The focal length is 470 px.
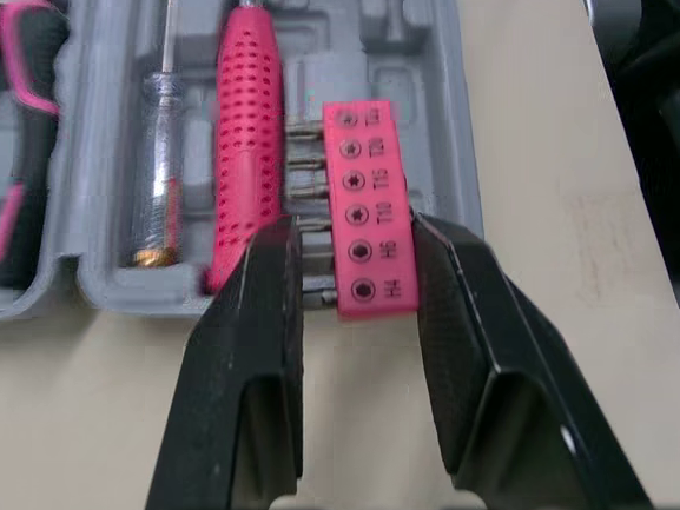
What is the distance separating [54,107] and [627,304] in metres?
0.194

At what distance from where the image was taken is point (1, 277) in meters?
0.130

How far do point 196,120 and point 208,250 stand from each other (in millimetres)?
45

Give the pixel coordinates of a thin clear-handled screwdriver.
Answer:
(157, 146)

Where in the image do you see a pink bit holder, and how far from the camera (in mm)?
(362, 206), 98 mm

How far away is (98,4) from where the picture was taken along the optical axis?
0.158 m

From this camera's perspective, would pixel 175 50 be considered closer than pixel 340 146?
No

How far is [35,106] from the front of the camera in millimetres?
145

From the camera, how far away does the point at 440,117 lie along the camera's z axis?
15.2cm

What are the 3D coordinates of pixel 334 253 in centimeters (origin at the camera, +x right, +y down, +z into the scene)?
(-0.1, 0.0, 9.6)

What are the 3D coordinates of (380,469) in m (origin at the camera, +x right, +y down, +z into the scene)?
(0.011, 0.059, 0.127)

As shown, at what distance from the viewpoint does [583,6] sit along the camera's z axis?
178 millimetres

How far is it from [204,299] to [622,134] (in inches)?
5.90

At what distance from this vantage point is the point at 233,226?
0.134 meters

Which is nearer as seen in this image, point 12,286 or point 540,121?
point 12,286

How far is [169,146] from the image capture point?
150 millimetres

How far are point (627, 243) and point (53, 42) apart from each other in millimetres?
205

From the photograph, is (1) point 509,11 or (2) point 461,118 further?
(1) point 509,11

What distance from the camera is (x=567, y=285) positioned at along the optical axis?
14.4cm
